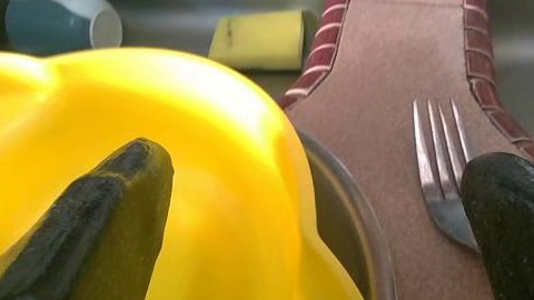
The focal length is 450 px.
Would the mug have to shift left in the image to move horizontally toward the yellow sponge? no
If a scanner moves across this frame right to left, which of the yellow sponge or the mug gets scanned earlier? the yellow sponge
